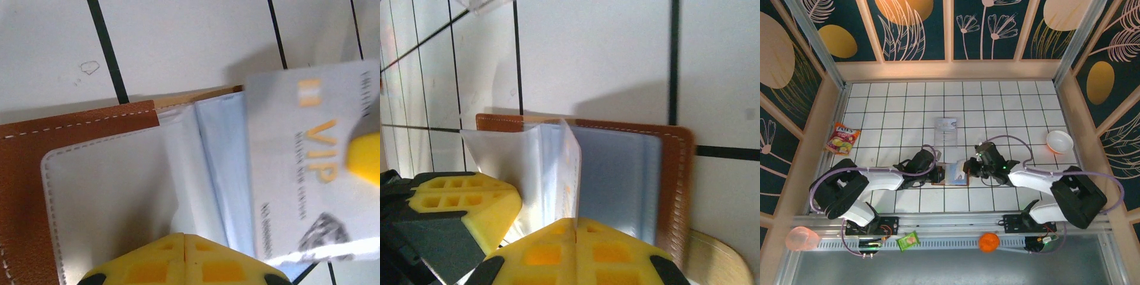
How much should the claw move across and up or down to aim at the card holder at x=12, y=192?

Shift 1.9 inches to the left and 1.2 inches up.

